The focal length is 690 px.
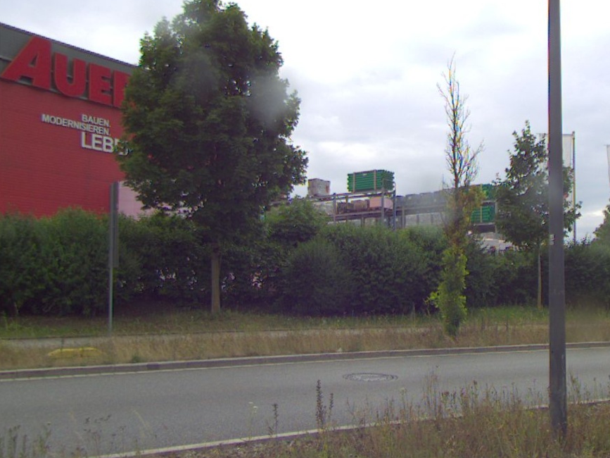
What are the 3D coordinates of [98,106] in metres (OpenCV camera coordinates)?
(-9.73, -5.54, 34.02)

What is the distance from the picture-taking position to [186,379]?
29.5 feet

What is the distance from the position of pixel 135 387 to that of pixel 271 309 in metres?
12.6

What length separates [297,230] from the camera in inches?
936

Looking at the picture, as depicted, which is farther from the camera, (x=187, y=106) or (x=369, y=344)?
(x=187, y=106)

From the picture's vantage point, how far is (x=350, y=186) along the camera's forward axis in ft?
118

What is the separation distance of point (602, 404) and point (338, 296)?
14.5 metres

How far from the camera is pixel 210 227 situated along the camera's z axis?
19.1 m

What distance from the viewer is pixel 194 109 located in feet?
59.8

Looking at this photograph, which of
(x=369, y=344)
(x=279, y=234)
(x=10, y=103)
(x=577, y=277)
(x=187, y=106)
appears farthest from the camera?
(x=10, y=103)

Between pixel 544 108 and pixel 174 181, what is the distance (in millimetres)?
13207

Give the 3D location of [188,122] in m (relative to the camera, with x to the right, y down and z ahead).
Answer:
(-2.97, -2.63, 18.41)

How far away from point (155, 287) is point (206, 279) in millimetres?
2182

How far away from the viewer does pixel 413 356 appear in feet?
36.8

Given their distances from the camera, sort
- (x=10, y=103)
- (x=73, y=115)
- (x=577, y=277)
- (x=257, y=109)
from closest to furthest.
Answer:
(x=257, y=109) → (x=577, y=277) → (x=10, y=103) → (x=73, y=115)

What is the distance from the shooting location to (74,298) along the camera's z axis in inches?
720

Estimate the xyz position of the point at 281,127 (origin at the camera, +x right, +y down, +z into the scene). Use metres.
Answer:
(-0.63, -2.70, 19.54)

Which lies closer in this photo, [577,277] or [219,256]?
[219,256]

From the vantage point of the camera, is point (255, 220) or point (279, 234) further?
point (279, 234)

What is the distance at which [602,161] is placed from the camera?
101 feet

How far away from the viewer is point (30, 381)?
8.67 m

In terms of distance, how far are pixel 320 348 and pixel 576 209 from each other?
1590cm

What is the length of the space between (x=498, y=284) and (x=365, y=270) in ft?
25.8
